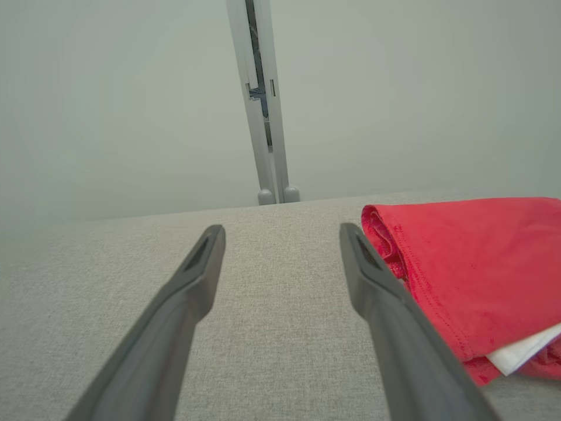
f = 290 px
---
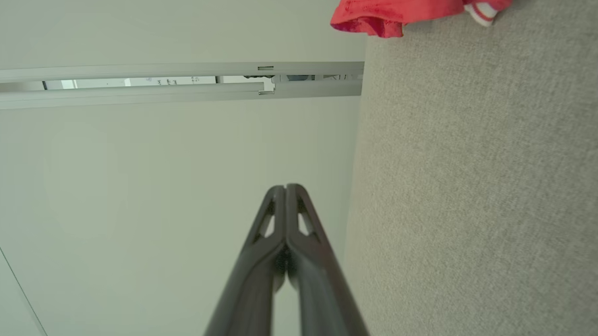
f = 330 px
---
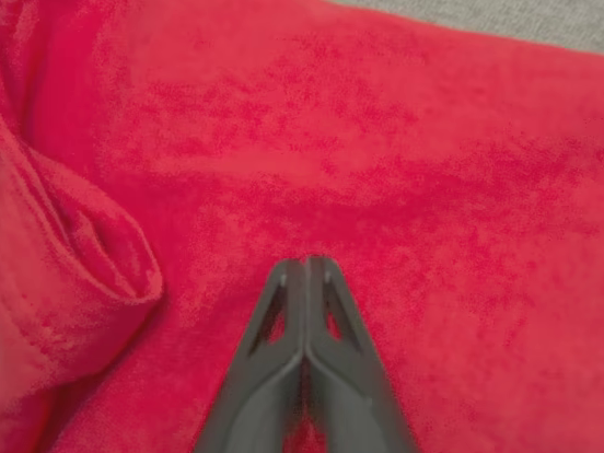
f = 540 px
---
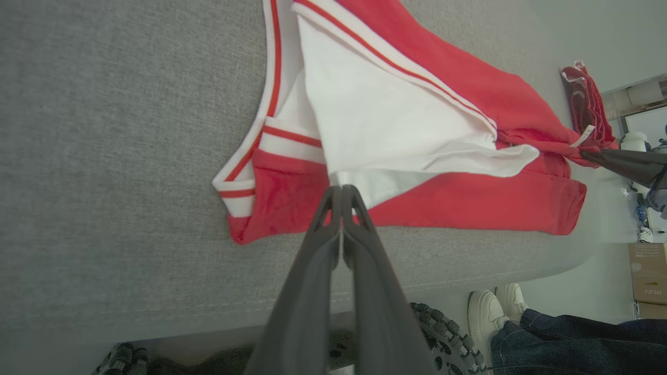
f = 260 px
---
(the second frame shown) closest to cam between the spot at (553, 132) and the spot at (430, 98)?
the spot at (553, 132)

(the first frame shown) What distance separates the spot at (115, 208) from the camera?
roughly 803 millimetres

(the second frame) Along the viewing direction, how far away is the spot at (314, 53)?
roughly 718 millimetres

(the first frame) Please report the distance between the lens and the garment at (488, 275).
roughly 218 millimetres

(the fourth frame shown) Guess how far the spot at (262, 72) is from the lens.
roughly 140 millimetres

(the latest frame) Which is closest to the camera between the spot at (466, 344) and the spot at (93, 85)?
the spot at (93, 85)

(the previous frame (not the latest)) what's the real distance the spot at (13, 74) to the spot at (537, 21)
roughly 159 millimetres

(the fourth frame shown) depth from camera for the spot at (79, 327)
roughly 102 millimetres

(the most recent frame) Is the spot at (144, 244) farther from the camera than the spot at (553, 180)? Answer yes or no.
no

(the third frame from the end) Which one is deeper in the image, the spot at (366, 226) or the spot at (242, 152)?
the spot at (242, 152)

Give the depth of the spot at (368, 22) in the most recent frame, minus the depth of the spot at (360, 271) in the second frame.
-285 millimetres

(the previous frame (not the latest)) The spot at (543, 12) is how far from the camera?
roughly 173 millimetres

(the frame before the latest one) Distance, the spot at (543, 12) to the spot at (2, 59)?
roughly 164 millimetres

